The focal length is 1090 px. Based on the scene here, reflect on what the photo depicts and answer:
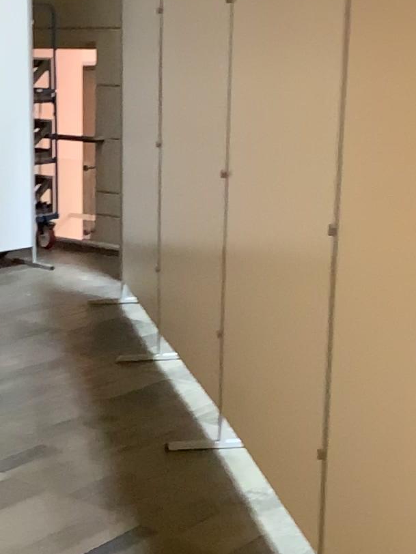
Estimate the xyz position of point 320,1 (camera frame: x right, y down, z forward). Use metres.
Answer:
(0.29, -0.71, 2.85)

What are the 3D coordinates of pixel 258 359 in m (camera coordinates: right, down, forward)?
(0.16, 0.26, 3.51)

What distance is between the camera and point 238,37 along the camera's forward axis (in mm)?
3699

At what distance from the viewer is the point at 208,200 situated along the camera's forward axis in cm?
422

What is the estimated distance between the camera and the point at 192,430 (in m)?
4.33

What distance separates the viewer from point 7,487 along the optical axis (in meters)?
3.71

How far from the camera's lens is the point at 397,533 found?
2.42m

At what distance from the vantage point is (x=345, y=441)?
273 centimetres

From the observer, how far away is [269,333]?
11.1 feet

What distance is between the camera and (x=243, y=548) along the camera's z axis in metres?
3.30

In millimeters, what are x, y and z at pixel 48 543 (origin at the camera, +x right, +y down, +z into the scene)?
(-487, 818, 3290)

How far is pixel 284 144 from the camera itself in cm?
319
